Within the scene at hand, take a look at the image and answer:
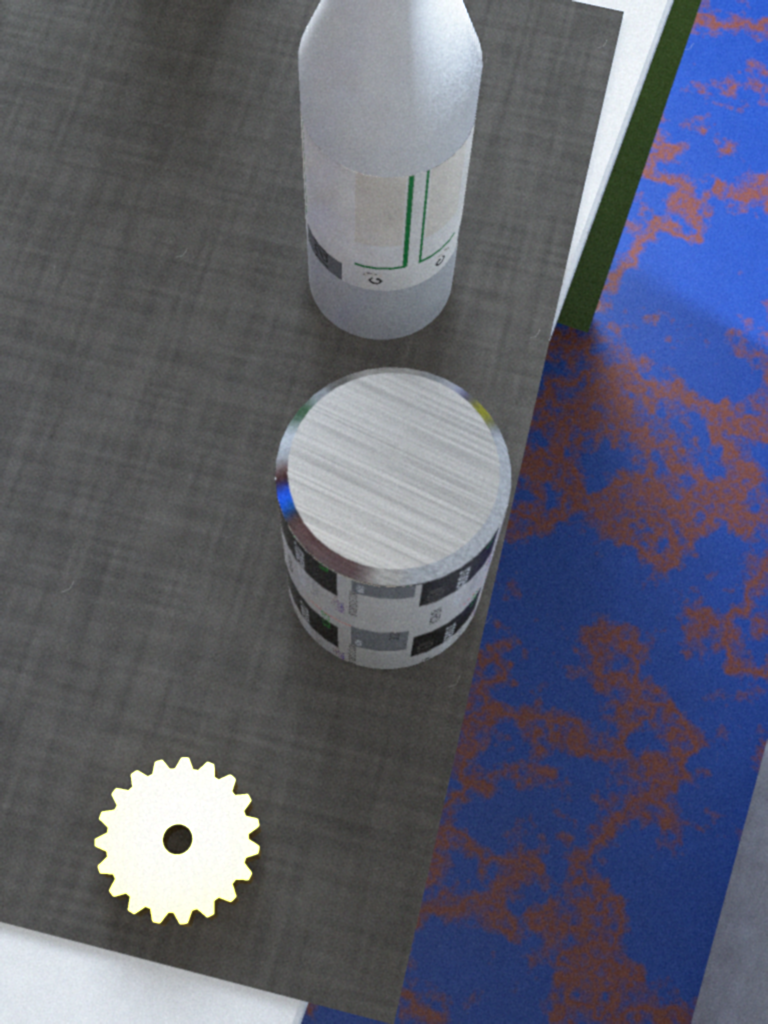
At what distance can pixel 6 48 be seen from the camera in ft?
2.033

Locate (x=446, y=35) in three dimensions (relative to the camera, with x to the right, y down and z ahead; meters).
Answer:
(0.019, -0.145, 0.426)

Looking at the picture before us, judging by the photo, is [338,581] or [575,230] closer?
[338,581]

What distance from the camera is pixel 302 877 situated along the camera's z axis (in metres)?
0.496

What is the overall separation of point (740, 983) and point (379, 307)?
31.61 inches

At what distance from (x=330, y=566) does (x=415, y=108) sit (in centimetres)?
14.6

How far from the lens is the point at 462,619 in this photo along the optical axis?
499 mm

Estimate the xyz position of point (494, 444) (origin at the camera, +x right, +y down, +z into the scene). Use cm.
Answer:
(3.5, -2.1, 43.8)

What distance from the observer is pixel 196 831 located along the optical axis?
0.486 meters

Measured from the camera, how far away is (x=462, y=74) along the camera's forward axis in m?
0.441

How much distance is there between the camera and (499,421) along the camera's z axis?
56.1 cm

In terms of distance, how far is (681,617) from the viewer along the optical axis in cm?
138.9

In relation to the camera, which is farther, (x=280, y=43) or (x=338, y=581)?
(x=280, y=43)

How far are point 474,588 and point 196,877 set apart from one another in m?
0.138

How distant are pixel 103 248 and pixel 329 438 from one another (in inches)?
7.84

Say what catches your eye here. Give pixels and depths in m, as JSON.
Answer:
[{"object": "can", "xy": [390, 513], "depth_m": 0.428}]

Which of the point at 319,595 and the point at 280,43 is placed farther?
the point at 280,43

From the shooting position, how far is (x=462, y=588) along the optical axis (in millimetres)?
454
